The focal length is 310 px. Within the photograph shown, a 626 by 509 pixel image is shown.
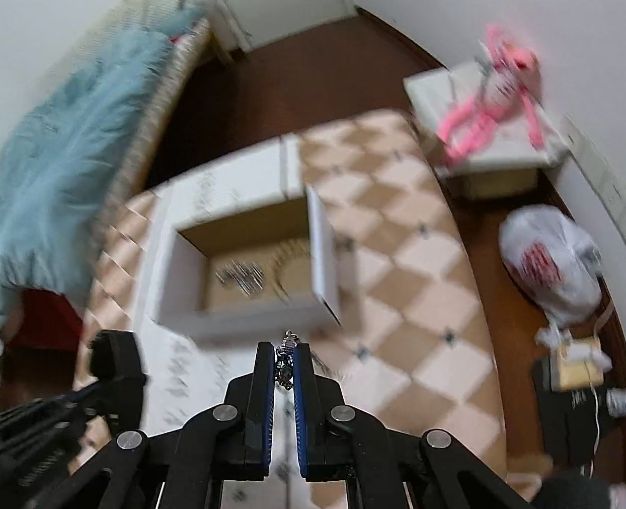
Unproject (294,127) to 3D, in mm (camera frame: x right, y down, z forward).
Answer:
(-71, -555, 1273)

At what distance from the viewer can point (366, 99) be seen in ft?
4.04

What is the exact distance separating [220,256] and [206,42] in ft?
5.97

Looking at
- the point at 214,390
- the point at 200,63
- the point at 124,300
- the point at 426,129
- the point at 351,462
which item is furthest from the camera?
the point at 200,63

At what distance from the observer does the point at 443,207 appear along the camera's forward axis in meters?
0.33

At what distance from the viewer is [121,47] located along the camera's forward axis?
3.872 ft

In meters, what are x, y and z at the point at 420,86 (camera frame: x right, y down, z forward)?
(0.351, -0.532, 0.840)

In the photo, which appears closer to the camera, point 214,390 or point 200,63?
point 214,390

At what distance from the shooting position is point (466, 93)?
76.9 centimetres

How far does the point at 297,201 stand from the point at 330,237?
52mm

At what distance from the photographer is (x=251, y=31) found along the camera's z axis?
1.89 m

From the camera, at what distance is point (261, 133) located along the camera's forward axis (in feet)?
4.34

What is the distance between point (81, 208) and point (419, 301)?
25.53 inches

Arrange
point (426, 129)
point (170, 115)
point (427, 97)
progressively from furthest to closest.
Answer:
point (170, 115)
point (427, 97)
point (426, 129)

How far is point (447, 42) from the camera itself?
93.4 cm

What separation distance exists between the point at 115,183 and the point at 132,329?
1.488 ft

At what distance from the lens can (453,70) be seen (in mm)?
796

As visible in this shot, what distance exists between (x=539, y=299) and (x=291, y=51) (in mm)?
2018

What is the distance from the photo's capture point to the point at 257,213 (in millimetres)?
333

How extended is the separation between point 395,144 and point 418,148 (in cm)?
3.3

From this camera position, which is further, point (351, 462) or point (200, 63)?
point (200, 63)

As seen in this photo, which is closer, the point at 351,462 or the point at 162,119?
the point at 351,462

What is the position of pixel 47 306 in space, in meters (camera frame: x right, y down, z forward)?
(-0.622, 0.115, 0.524)
